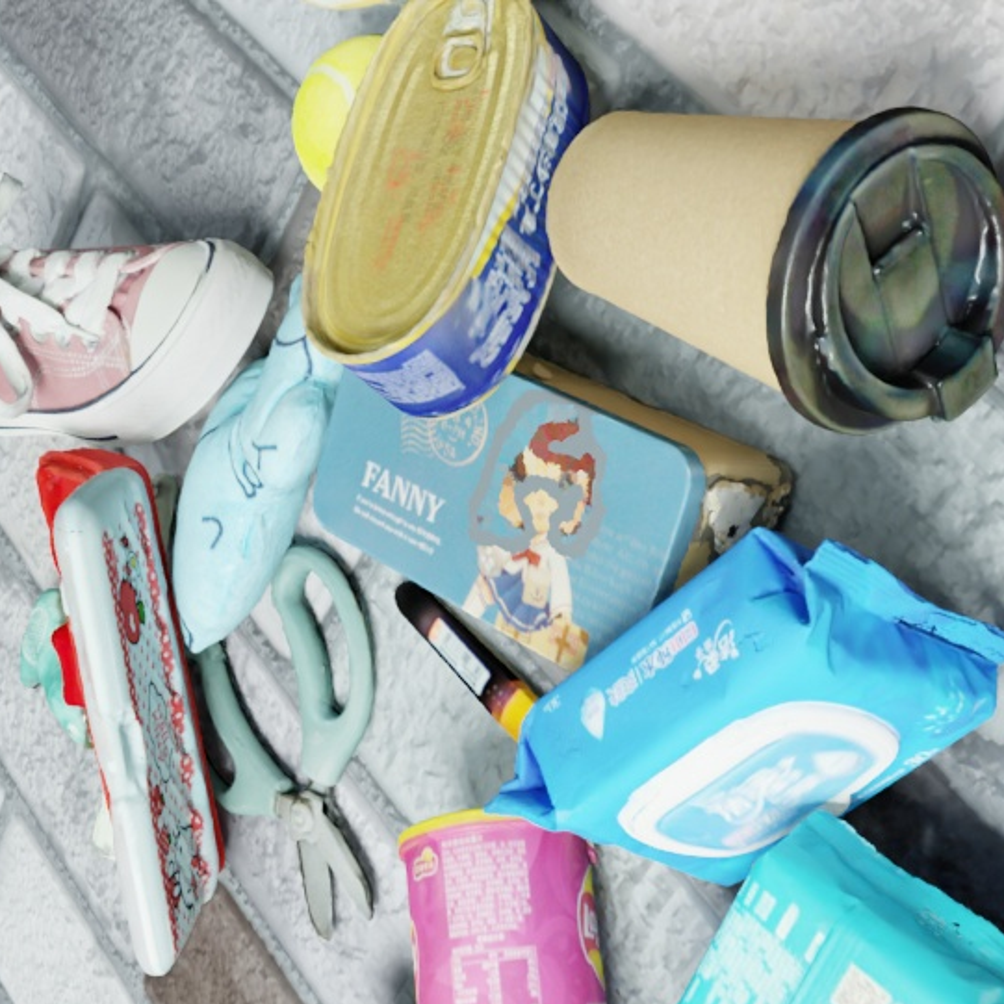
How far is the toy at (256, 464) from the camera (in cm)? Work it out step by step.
Opposite edges: (302, 296), (182, 636)
Real size across the line of sight ≈ 14.8 cm
Size in the image = sqrt((302 - 182)^2 + (636 - 296)^2) = 361 px
Focal length ≈ 1700 px
Depth = focal length * real size / size in the image = 1700 * 14.8 / 361 = 69.7 cm
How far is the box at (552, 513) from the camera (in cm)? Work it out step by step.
Opposite edges: (338, 393), (723, 552)
Real size across the line of sight ≈ 14.9 cm
Size in the image = sqrt((723 - 338)^2 + (552 - 393)^2) = 417 px
Depth = focal length * real size / size in the image = 1700 * 14.9 / 417 = 60.7 cm
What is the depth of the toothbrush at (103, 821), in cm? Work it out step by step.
Opposite edges: (167, 478), (103, 853)
Real size across the line of sight ≈ 18.2 cm
Size in the image = sqrt((167 - 103)^2 + (853 - 478)^2) = 380 px
Depth = focal length * real size / size in the image = 1700 * 18.2 / 380 = 81.4 cm
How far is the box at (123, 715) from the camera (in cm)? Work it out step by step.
Opposite edges: (70, 449), (176, 960)
Real size across the line of sight ≈ 22.1 cm
Size in the image = sqrt((176 - 70)^2 + (960 - 449)^2) = 522 px
Depth = focal length * real size / size in the image = 1700 * 22.1 / 522 = 72.0 cm
